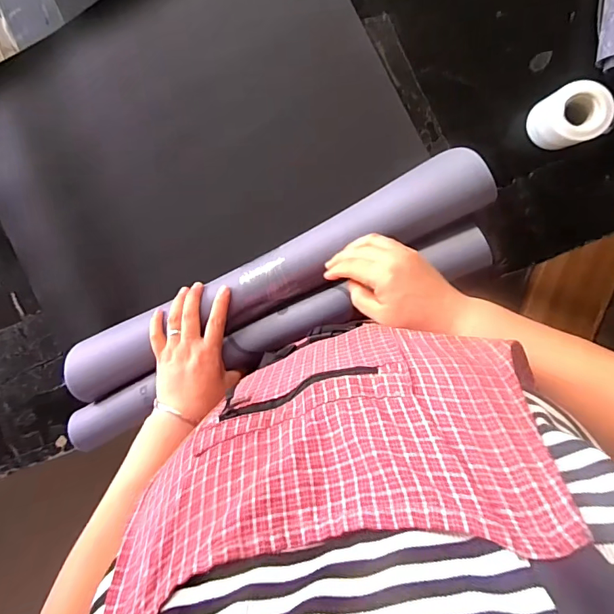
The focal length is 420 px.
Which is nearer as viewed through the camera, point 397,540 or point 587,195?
point 397,540

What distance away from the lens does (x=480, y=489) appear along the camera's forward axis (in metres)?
0.227

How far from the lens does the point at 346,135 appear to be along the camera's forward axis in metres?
0.555

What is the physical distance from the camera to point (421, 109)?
1.703 feet

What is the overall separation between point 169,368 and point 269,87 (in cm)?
39.5

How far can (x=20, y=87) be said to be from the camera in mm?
543

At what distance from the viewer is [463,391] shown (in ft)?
0.897

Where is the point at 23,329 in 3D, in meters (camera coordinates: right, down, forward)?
(-0.440, 0.030, 0.640)

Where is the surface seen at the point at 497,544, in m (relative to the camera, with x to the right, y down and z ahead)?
(0.082, 0.100, 0.207)

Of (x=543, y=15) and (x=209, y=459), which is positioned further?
(x=543, y=15)

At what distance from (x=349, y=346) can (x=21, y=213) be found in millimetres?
521

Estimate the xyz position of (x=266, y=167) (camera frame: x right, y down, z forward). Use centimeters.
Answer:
(-5.8, -20.1, 57.4)

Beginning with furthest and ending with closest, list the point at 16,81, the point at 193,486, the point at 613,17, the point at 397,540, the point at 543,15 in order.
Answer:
the point at 16,81, the point at 543,15, the point at 613,17, the point at 193,486, the point at 397,540

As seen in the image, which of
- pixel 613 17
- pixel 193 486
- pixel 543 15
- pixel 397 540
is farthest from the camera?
pixel 543 15

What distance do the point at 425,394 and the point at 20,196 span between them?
1.999ft

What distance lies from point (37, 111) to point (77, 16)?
0.146 meters

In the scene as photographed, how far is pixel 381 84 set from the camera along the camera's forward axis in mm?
518

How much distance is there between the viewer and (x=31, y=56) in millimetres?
534

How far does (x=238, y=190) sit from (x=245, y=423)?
36.8 centimetres

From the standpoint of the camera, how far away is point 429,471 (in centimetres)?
24.0

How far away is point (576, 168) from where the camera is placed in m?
0.513

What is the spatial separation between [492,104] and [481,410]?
16.51 inches

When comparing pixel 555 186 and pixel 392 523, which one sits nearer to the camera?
pixel 392 523
